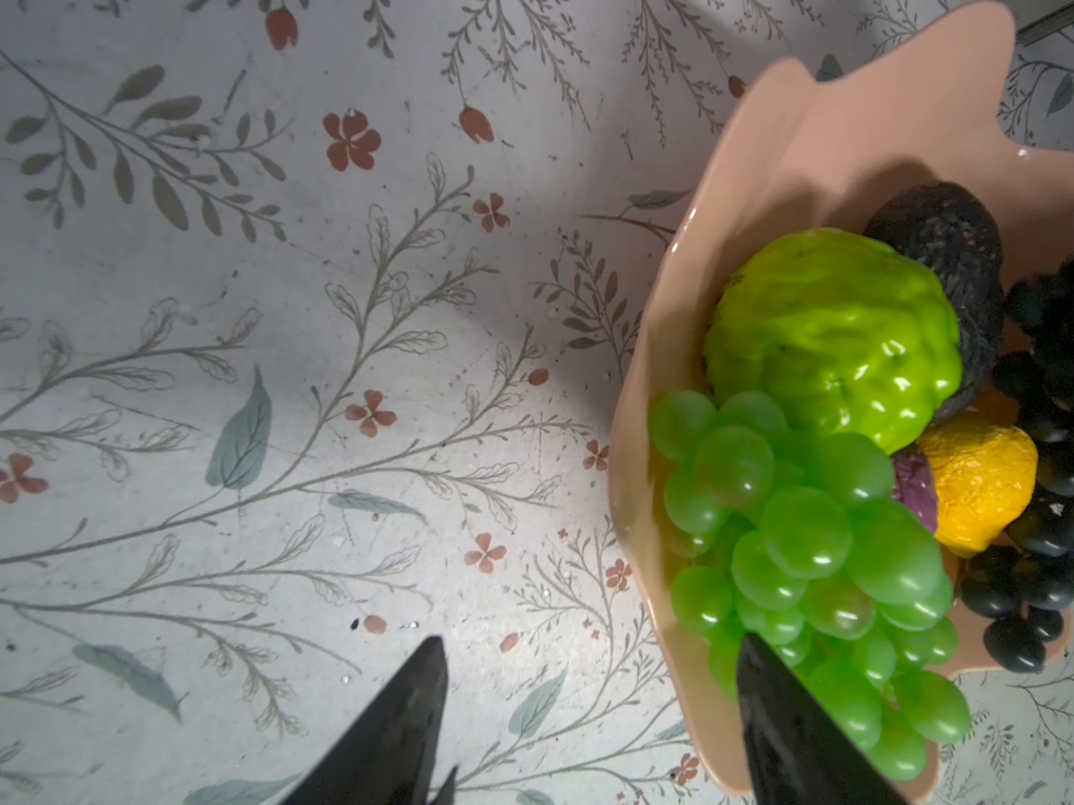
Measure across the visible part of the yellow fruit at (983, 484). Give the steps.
Physical size ≈ 5.0 cm
Opposite edges: (971, 415), (994, 540)
Size in pixels = √((994 - 971)² + (540 - 415)²) = 127 px
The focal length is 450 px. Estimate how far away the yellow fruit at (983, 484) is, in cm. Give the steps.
Depth = focal length · physical size / size in pixels = 450 · 5.0 / 127 = 17.7 cm
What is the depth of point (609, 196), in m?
0.172
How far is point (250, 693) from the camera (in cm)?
14.5
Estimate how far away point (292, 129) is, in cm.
13.4
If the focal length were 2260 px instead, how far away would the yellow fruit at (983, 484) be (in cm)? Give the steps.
Depth = focal length · physical size / size in pixels = 2260 · 5.0 / 127 = 89.0 cm
